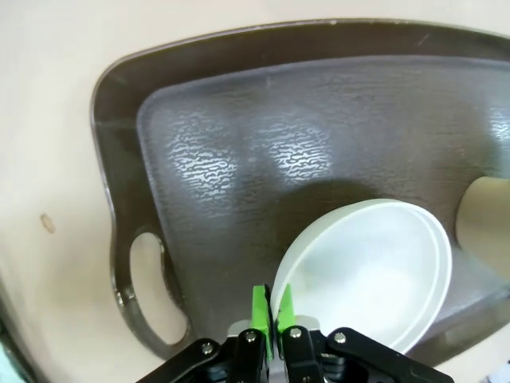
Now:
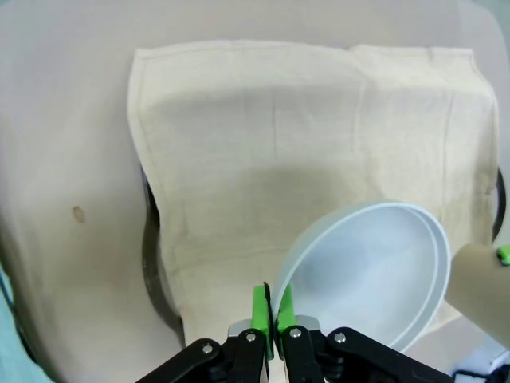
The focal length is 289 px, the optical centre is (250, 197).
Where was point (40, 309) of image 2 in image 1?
[27, 327]
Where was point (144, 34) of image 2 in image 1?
out of view
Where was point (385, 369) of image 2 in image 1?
on the gripper
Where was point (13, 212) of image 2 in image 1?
out of view
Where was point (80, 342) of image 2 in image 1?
[74, 362]
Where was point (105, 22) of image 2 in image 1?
out of view
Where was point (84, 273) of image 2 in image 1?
[65, 289]
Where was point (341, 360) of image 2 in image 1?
on the gripper
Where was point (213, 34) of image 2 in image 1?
out of view
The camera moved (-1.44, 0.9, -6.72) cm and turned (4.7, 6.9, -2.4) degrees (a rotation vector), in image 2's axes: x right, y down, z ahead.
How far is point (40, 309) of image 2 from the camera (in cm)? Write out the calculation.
Same point in image 1: (27, 327)
Lens distortion: too large to triangulate
Depth ~ 21.0 cm
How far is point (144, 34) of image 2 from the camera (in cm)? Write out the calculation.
Same point in image 1: out of view, so can't triangulate
Depth ~ 19.8 cm
